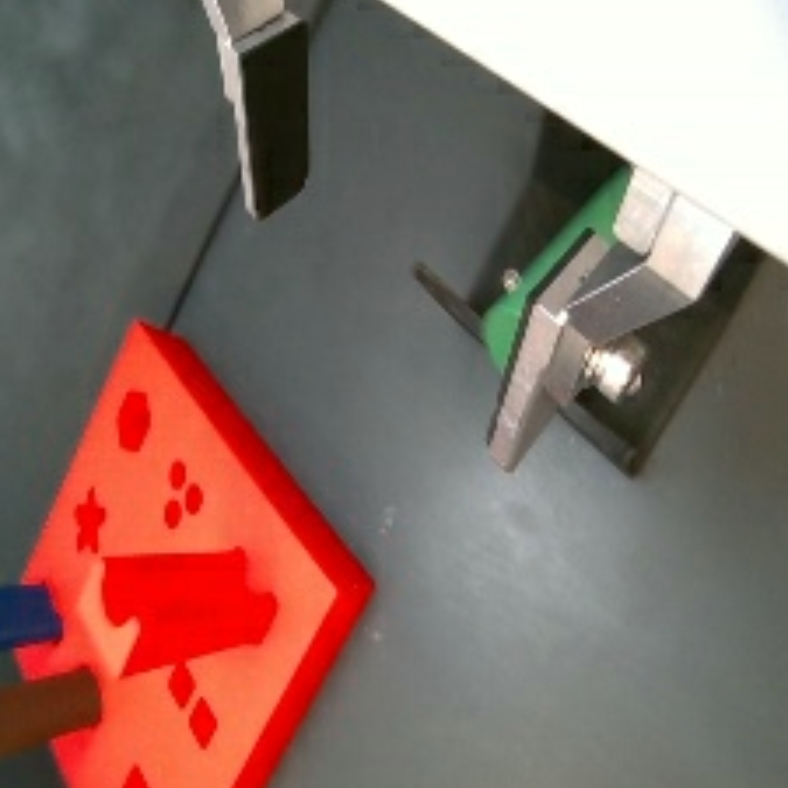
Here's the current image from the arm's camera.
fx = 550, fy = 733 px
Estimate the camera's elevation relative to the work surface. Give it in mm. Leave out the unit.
322

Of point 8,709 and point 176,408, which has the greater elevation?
point 8,709

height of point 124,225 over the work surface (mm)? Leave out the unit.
50

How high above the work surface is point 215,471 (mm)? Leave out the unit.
50

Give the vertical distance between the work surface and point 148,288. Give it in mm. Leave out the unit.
23

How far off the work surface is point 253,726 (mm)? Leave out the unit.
50

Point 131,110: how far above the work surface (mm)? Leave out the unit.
70

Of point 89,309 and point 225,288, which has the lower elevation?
point 225,288

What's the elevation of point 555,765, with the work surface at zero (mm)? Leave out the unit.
0

